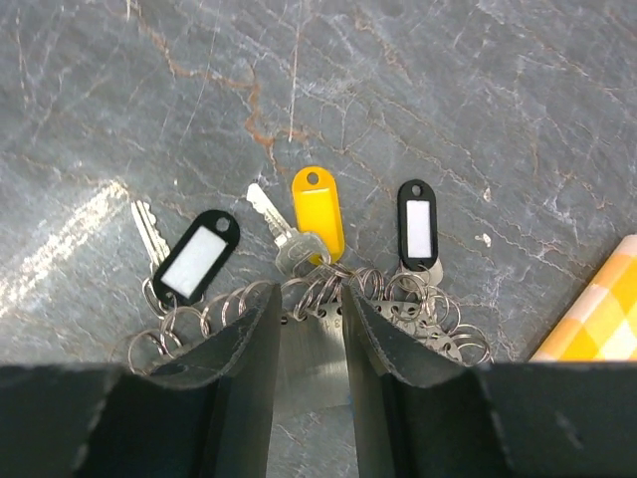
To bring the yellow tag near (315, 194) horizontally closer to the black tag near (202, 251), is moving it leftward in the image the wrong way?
no
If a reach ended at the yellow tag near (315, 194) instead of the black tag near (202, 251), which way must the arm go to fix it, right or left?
left
